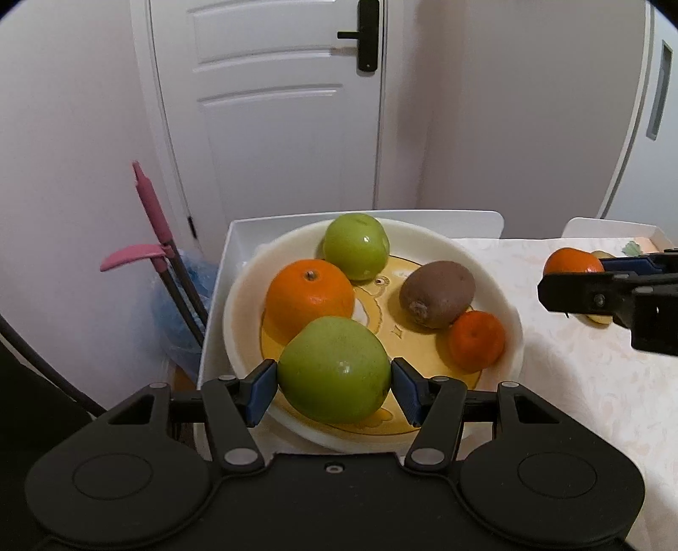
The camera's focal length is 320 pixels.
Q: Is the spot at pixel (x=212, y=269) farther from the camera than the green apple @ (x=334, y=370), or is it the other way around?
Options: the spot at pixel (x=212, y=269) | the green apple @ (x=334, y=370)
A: the spot at pixel (x=212, y=269)
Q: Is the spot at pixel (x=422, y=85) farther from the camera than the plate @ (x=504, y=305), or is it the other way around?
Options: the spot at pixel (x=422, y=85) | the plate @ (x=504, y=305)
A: the spot at pixel (x=422, y=85)
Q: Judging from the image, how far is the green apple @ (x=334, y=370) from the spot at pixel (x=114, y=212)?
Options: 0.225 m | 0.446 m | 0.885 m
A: 0.885 m
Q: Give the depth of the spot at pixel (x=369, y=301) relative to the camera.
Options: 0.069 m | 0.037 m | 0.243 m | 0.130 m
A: 0.243 m
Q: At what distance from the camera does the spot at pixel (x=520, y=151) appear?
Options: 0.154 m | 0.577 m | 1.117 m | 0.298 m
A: 0.577 m
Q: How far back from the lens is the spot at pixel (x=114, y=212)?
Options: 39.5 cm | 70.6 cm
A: 70.6 cm
